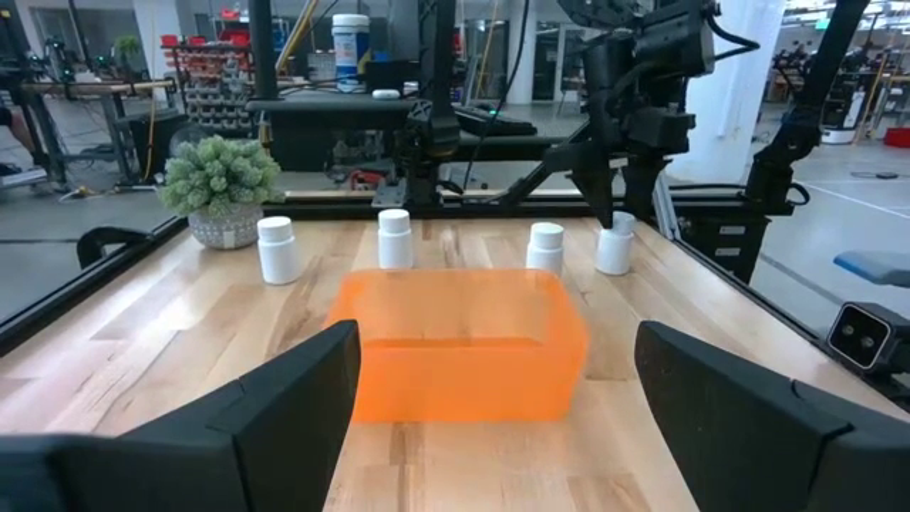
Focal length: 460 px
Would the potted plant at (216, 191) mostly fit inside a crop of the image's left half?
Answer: yes
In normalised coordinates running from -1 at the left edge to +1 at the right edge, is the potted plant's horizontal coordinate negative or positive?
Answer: negative
